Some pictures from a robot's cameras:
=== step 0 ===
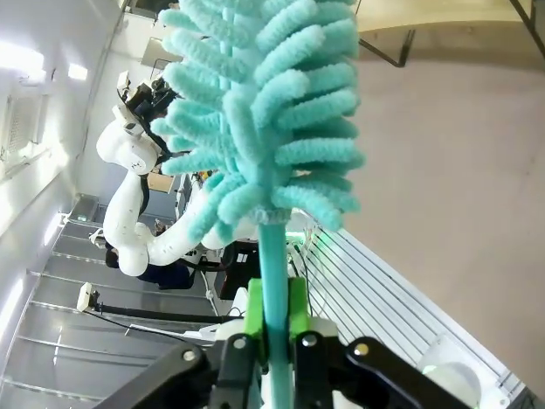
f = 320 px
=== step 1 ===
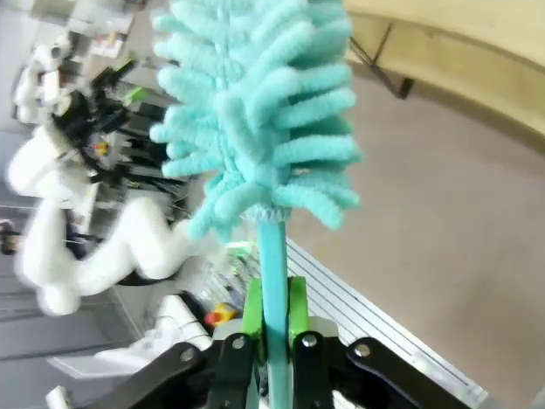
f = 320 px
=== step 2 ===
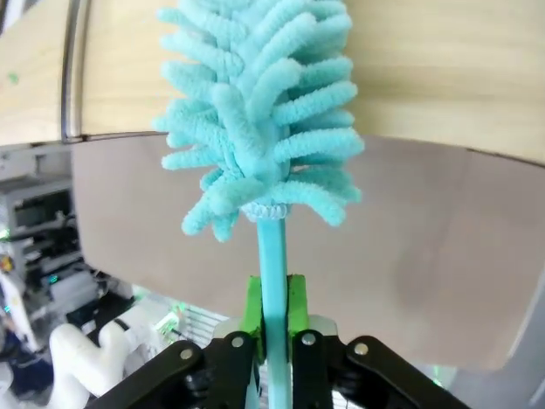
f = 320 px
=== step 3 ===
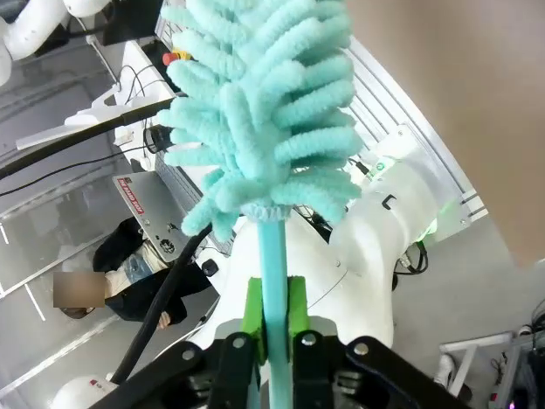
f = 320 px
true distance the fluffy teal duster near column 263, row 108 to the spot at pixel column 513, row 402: 1.9 meters.
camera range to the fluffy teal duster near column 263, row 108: 0.1 meters.
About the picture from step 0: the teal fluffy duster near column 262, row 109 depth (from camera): 0.1 meters.
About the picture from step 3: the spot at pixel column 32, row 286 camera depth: 1.9 meters.
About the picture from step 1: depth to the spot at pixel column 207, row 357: 0.1 meters.
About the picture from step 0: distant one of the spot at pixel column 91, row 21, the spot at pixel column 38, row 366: The spot at pixel column 91, row 21.
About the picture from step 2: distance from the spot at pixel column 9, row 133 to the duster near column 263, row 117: 0.5 meters.
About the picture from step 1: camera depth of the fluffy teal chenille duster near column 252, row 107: 0.1 meters.
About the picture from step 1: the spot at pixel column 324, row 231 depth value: 0.7 meters.
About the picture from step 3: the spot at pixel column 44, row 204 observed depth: 2.4 meters.
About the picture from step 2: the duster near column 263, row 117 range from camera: 0.1 meters.
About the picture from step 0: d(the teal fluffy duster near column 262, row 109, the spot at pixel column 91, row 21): 5.2 meters.
